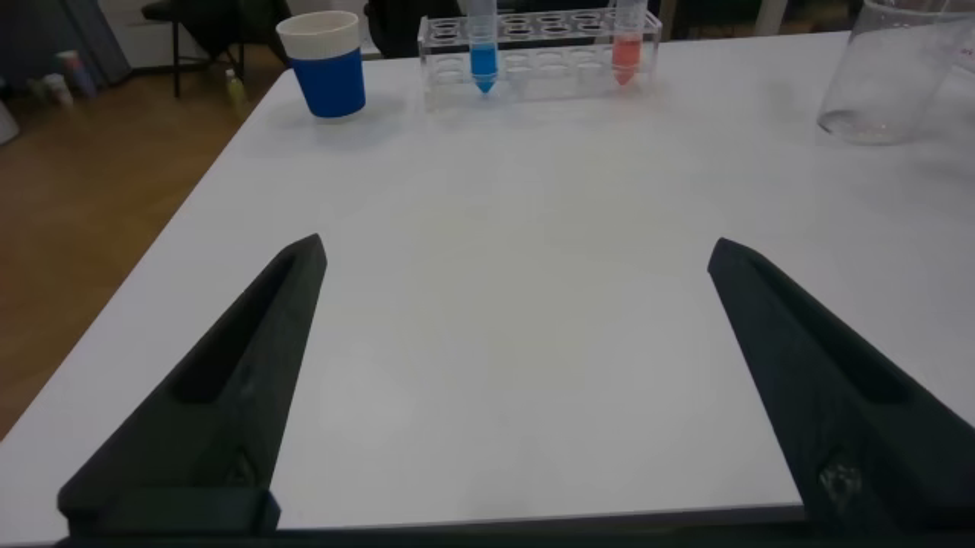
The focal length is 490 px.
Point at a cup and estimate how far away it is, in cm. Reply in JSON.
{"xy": [320, 35], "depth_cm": 43.9}
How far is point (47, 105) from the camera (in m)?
2.492
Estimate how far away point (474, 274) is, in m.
0.328
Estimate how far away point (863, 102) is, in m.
0.401
